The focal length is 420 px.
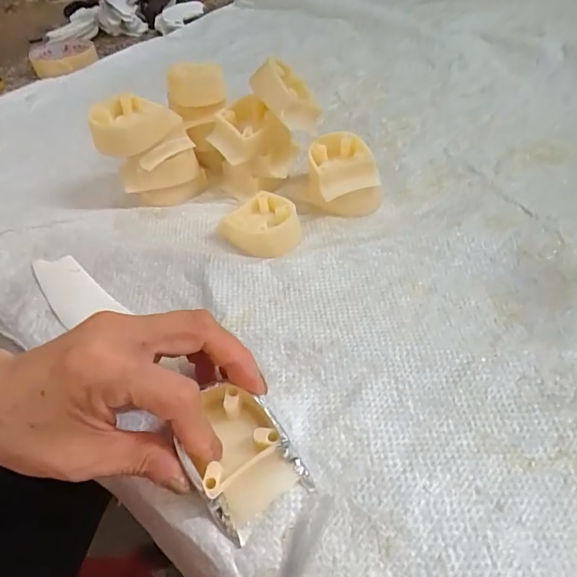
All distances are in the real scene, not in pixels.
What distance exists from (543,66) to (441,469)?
49.9 centimetres

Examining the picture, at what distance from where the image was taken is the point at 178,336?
0.638 ft

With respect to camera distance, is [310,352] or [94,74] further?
[94,74]

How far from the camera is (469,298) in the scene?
0.271 metres

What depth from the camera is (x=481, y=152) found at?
38.1 cm

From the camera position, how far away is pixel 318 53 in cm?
57.2

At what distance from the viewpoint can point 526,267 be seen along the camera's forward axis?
0.287 metres

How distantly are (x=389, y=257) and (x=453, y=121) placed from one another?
22.2 centimetres

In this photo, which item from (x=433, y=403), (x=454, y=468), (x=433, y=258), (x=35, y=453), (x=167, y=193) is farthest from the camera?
(x=167, y=193)

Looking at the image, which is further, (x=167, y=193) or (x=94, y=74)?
(x=94, y=74)

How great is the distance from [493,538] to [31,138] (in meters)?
0.526

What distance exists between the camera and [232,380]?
207mm

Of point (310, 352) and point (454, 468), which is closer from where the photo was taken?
point (454, 468)

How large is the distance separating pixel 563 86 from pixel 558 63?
1.37 inches

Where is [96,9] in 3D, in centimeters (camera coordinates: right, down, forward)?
(-29.9, -43.3, 65.8)

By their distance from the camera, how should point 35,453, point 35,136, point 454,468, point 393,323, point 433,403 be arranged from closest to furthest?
point 35,453, point 454,468, point 433,403, point 393,323, point 35,136

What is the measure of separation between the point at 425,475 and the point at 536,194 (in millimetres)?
241

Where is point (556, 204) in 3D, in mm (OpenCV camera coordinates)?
(202, -63, 320)

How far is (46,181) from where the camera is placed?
387 millimetres

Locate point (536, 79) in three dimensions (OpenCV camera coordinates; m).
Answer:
(0.279, -0.236, 0.478)

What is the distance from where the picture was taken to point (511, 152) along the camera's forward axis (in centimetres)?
38.3

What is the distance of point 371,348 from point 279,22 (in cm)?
60.1

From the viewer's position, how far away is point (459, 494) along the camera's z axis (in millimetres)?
194
